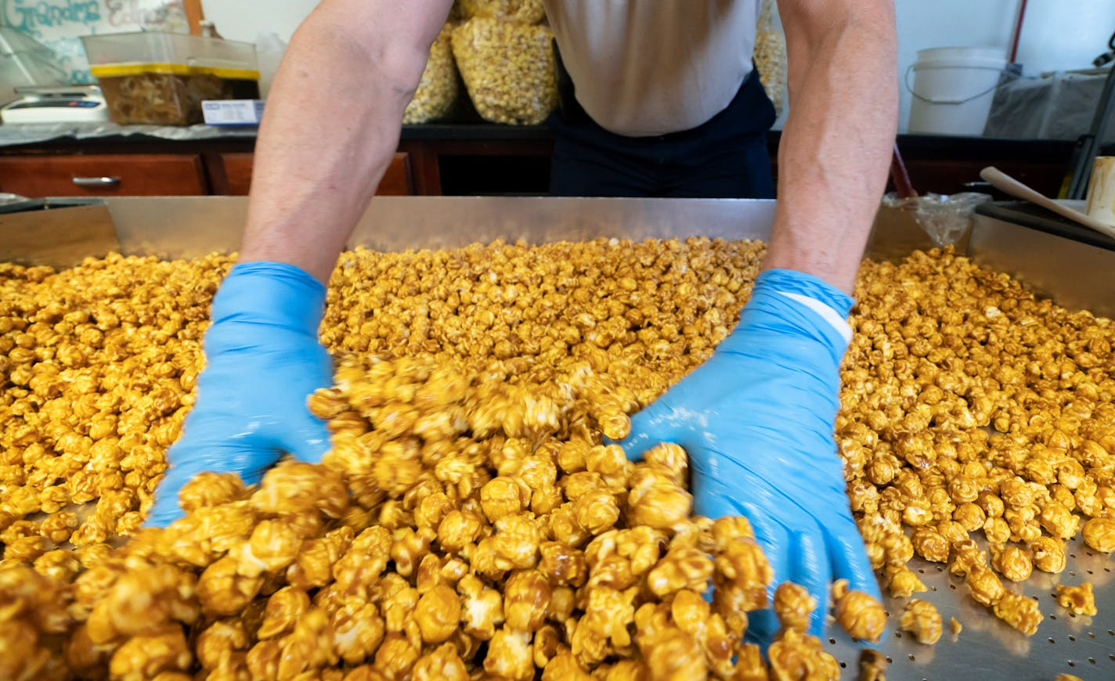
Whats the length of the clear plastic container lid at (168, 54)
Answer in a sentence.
Measured along its longest side, the clear plastic container lid at (168, 54) is about 1.2 feet.
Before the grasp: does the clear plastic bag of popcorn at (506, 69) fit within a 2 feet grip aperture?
yep
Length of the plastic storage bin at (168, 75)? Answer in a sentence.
The longest visible dimension of the plastic storage bin at (168, 75) is 1.2 feet.
